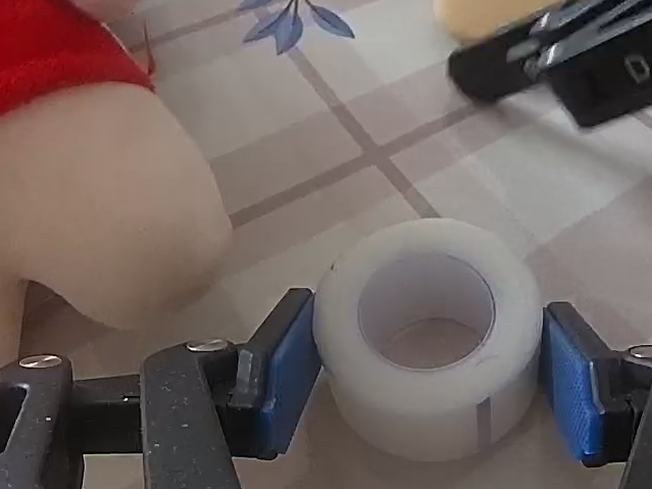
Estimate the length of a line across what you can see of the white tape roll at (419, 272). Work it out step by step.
Real size ~ 3.8 cm
Edge pixels: (328, 371), (542, 307)
Size in the image = sqrt((542 - 328)**2 + (371 - 307)**2) = 223 px
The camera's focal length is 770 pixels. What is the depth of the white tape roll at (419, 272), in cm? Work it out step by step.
Depth = focal length * real size / size in the image = 770 * 3.8 / 223 = 13.1 cm
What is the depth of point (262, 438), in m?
0.100
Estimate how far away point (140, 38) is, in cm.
23.8
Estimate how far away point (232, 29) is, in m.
0.245
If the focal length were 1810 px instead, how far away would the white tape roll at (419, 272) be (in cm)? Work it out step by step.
Depth = focal length * real size / size in the image = 1810 * 3.8 / 223 = 30.8 cm
